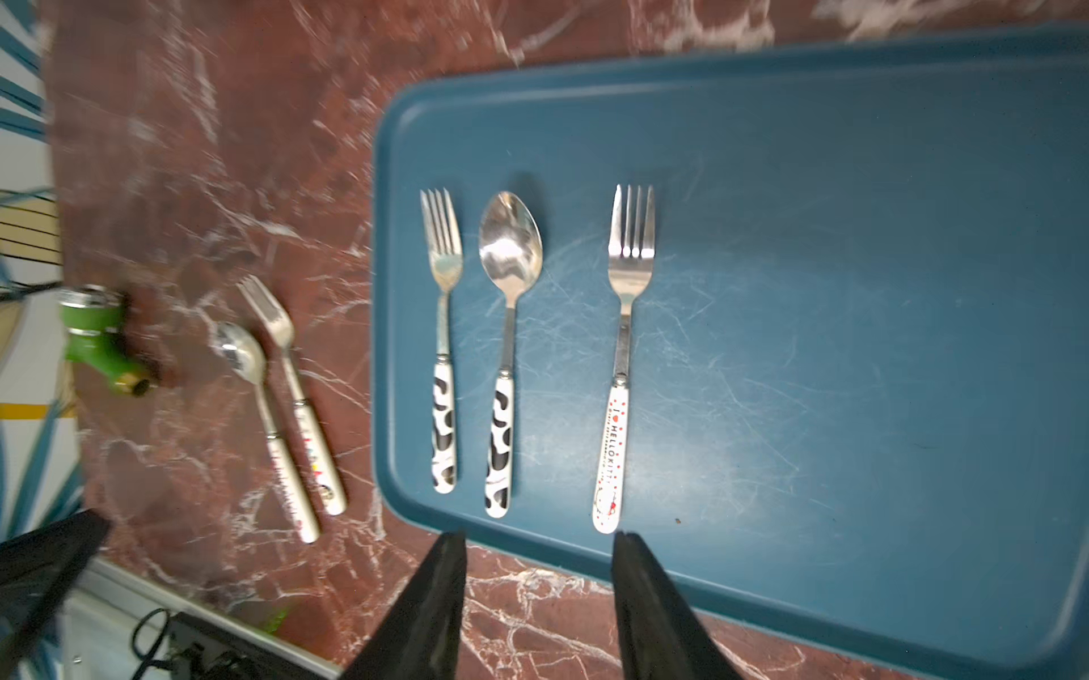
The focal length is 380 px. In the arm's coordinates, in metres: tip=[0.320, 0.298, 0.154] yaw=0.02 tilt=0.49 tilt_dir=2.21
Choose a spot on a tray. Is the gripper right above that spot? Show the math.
Tray: pixel (824, 294)
Spot straight below the gripper: (604, 416)
Error right in the picture ≈ 0.104 m
Error up in the picture ≈ 0.064 m
Picture right, in the arm's axes = (cos(yaw), sin(yaw)) = (cos(0.02), sin(0.02)) = (1.000, 0.020)
Picture up, in the arm's axes = (-sin(yaw), cos(yaw)) = (-0.020, 1.000)
Move = error right × picture right + error up × picture up = 0.104 × (1.000, 0.020) + 0.064 × (-0.020, 1.000) = (0.103, 0.066) m
Goal = tip + move = (0.320, 0.298) + (0.103, 0.066) = (0.423, 0.364) m
Distance to move = √(0.103² + 0.066²) = 0.122 m
Lined up (within 0.02 m)? 0.122 ≥ 0.02, so no
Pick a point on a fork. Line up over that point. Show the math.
Fork: pixel (627, 329)
Spot straight below the gripper: (604, 416)
Error right in the picture ≈ 0.012 m
Error up in the picture ≈ 0.046 m
Picture right, in the arm's axes = (cos(yaw), sin(yaw)) = (cos(0.02), sin(0.02)) = (1.000, 0.020)
Picture up, in the arm's axes = (-sin(yaw), cos(yaw)) = (-0.020, 1.000)
Move = error right × picture right + error up × picture up = 0.012 × (1.000, 0.020) + 0.046 × (-0.020, 1.000) = (0.011, 0.046) m
Goal = tip + move = (0.320, 0.298) + (0.011, 0.046) = (0.331, 0.344) m
Distance to move = √(0.011² + 0.046²) = 0.047 m
Lined up to begin with (within 0.02 m)? 0.047 ≥ 0.02, so no
